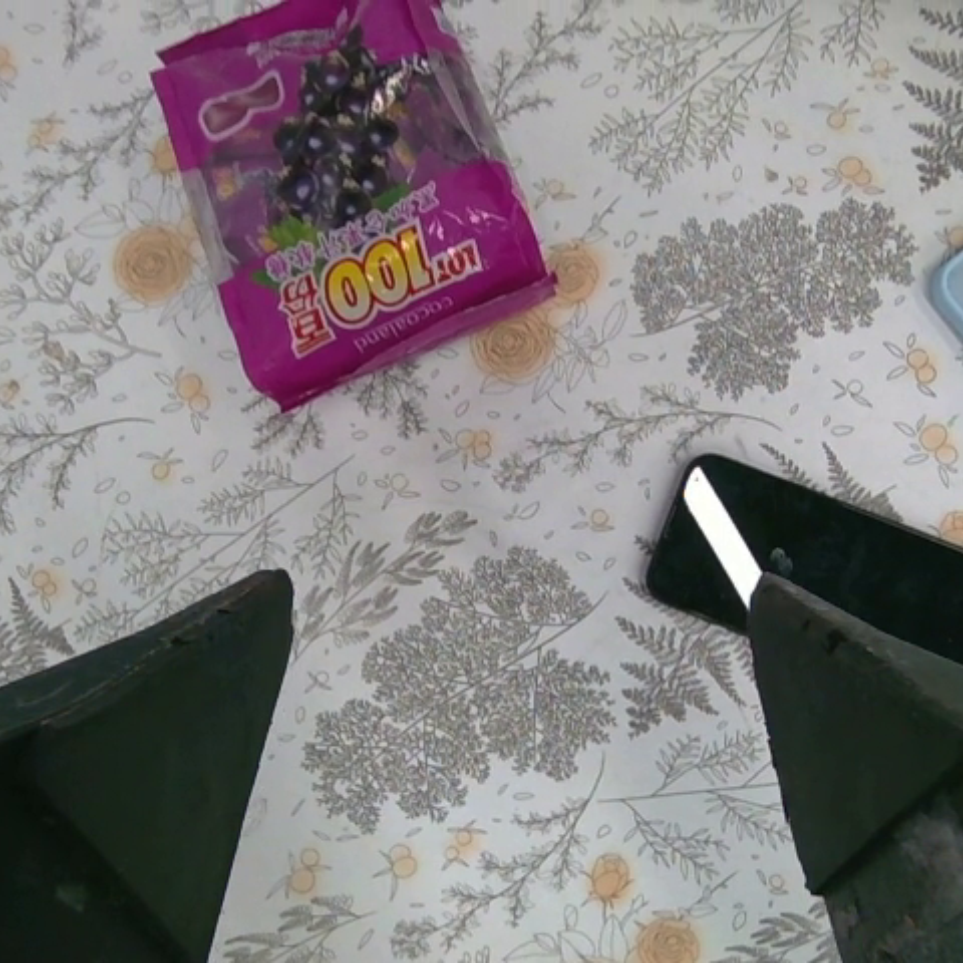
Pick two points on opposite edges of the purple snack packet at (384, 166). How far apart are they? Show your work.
Real size ≈ 12.4 cm
Edge pixels: (203, 238), (491, 124)
Size in pixels = sqrt((491 - 203)^2 + (238 - 124)^2) = 310 px
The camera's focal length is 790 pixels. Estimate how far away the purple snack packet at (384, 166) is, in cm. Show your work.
Distance from the camera = focal length * real size / size in pixels = 790 * 12.4 / 310 = 31.6 cm
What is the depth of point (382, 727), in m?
0.358
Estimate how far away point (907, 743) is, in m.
0.086
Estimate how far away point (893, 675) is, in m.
0.093
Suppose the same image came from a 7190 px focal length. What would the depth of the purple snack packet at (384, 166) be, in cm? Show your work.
Distance from the camera = focal length * real size / size in pixels = 7190 * 12.4 / 310 = 287.6 cm
